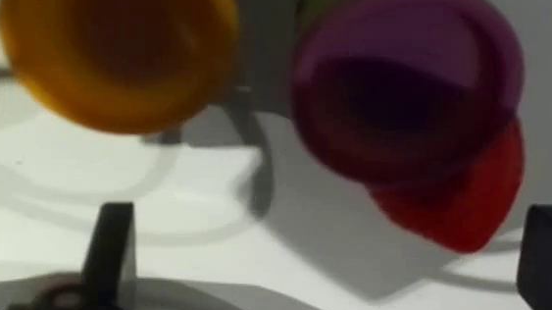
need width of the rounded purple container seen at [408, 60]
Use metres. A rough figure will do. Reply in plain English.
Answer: The breadth of the rounded purple container seen at [408, 60] is about 0.05 metres.
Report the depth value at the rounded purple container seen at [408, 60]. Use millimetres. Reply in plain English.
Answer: From the viewpoint of this photo, the rounded purple container seen at [408, 60] is 152 millimetres away.
